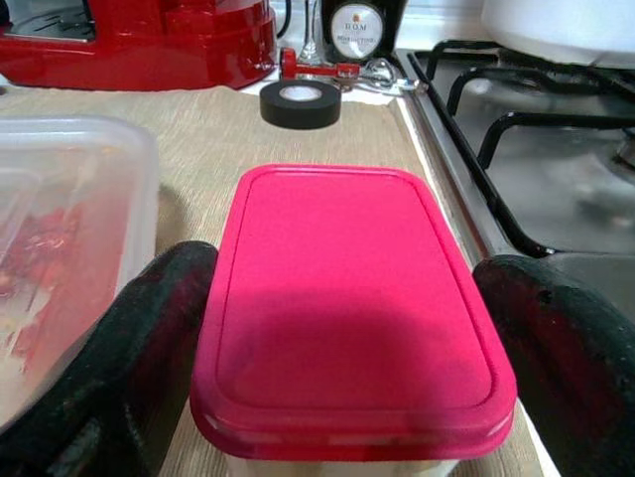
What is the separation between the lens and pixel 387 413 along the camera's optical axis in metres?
0.065

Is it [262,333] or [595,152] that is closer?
[262,333]

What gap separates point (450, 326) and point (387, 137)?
0.824 ft

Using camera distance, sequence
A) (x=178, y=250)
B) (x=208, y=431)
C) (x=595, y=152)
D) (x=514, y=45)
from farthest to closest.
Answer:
1. (x=514, y=45)
2. (x=595, y=152)
3. (x=178, y=250)
4. (x=208, y=431)

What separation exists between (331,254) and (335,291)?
0.012 metres

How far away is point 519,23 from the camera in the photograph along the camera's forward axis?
34.7 cm

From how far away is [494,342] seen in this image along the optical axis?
0.246 feet

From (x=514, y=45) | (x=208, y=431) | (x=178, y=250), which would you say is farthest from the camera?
(x=514, y=45)

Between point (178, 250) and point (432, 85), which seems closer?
point (178, 250)

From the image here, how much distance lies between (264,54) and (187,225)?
0.873ft

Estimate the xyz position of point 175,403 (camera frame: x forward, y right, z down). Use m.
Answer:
(0.072, -0.025, 0.031)

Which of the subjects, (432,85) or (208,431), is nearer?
(208,431)

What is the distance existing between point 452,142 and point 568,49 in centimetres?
14.8

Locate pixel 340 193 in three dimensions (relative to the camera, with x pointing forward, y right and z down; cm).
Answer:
(11.8, 0.8, -1.1)

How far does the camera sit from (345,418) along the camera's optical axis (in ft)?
0.210

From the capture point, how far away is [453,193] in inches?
9.66

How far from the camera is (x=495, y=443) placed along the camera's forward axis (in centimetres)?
6.4

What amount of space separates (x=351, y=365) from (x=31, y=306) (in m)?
0.122

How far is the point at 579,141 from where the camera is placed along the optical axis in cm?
28.7

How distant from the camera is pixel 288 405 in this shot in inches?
2.58

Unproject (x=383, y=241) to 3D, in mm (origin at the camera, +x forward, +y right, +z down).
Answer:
(100, 17, 3)

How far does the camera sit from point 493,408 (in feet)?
0.213
